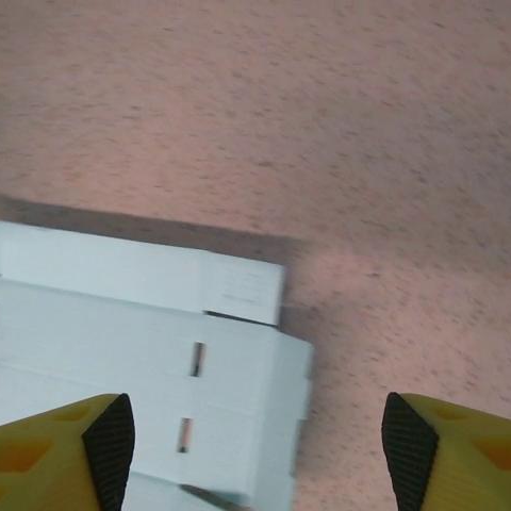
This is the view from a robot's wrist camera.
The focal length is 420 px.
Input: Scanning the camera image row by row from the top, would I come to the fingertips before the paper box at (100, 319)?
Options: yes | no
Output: no
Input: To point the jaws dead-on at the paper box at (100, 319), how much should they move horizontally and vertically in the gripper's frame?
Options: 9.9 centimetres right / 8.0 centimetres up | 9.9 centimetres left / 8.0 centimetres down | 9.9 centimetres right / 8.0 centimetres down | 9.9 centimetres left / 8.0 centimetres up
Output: 9.9 centimetres left / 8.0 centimetres down
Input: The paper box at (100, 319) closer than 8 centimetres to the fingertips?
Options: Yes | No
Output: No
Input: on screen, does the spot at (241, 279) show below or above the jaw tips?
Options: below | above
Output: above
